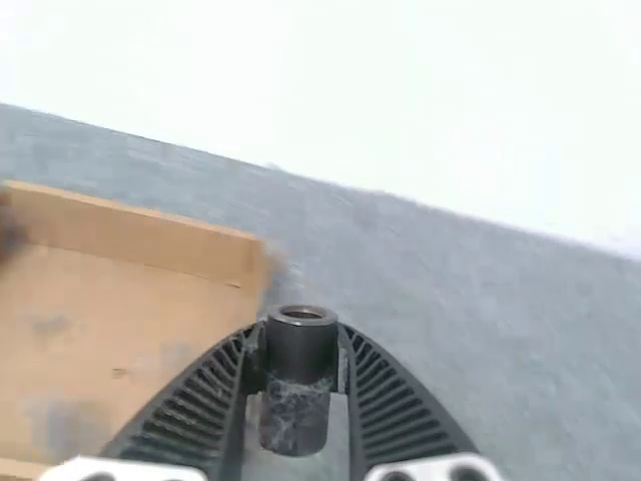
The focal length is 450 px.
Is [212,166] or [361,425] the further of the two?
[212,166]

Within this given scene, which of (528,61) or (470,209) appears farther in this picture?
(470,209)

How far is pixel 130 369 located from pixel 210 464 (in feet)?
0.587

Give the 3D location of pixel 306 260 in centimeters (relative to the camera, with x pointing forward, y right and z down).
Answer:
(32.7, -1.7, 1.4)

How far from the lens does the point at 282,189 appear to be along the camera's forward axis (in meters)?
0.384

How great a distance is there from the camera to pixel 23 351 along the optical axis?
223mm

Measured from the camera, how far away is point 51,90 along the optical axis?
0.377m

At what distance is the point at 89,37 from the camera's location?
0.351m

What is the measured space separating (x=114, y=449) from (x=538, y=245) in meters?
0.429

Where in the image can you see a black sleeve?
(296,381)

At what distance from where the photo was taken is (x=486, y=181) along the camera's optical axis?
41.6 centimetres

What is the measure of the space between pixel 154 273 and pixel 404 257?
186mm

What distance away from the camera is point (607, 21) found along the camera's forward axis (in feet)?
1.078

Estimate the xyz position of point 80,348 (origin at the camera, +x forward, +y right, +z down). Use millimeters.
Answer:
(233, -128, 55)

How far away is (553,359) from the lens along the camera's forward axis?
32.2cm

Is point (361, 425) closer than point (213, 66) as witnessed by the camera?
Yes

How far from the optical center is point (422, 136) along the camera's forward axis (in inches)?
15.56

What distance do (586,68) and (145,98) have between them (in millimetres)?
355
